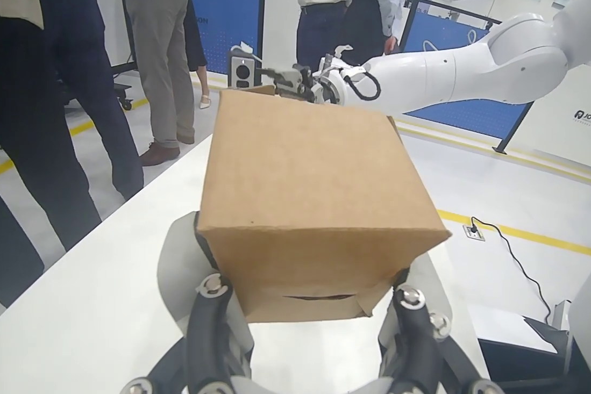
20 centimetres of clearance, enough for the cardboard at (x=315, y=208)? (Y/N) Y
